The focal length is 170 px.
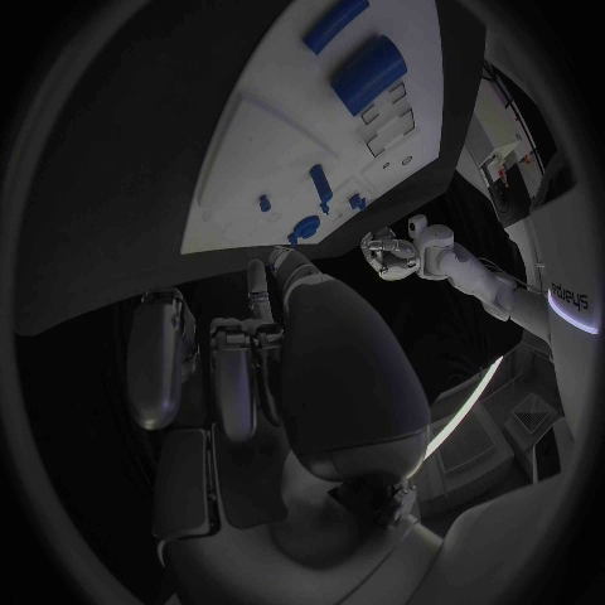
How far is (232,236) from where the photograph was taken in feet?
0.881

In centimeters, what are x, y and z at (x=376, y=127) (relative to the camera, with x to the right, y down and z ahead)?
(8.8, -15.9, 14.2)

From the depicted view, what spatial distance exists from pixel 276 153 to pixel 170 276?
282 millimetres

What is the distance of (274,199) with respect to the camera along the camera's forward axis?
0.208 meters

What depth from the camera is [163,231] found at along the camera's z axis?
0.574ft

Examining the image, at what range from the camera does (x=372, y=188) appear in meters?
0.296

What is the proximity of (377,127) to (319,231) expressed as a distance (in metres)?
0.284

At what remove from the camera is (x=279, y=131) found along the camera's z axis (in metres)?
0.121

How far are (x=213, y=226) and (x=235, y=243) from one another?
0.078 m

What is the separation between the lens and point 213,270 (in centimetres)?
36.9

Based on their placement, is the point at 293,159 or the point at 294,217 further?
the point at 294,217

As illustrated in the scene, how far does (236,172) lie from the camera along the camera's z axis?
140 millimetres

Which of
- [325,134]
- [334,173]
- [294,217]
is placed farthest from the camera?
[294,217]

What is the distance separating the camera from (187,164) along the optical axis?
4.80 inches

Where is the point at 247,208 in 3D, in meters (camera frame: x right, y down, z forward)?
(-0.065, -0.096, 0.199)

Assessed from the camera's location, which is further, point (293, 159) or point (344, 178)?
point (344, 178)

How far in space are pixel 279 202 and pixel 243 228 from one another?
0.079 meters

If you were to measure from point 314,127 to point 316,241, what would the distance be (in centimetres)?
35.4

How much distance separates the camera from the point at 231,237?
0.271m

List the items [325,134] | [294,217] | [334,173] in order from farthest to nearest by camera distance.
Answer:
[294,217] → [334,173] → [325,134]

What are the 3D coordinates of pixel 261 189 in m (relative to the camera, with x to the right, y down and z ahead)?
(-0.043, -0.106, 0.180)

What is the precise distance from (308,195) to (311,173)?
0.062 m
